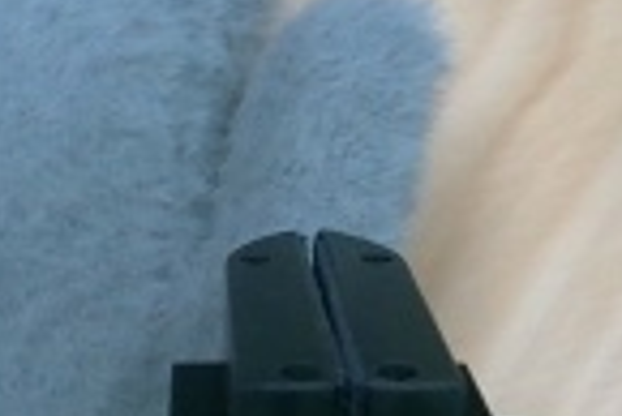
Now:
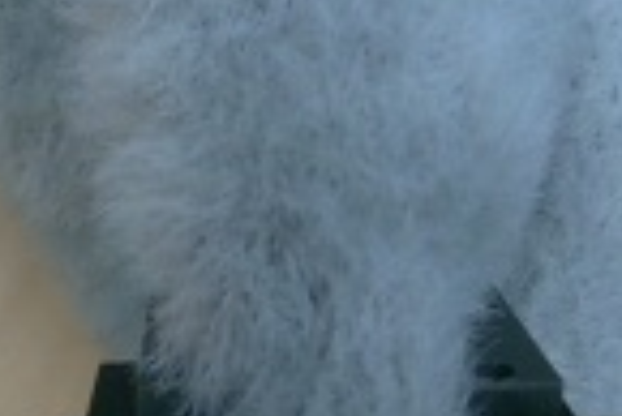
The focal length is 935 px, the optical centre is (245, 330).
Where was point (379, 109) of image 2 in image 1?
out of view
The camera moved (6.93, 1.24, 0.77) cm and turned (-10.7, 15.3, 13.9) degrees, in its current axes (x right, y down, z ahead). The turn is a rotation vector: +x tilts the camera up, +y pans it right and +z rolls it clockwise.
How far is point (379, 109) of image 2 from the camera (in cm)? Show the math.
Same point in image 1: out of view, so can't triangulate
Estimated depth ~ 9.1 cm
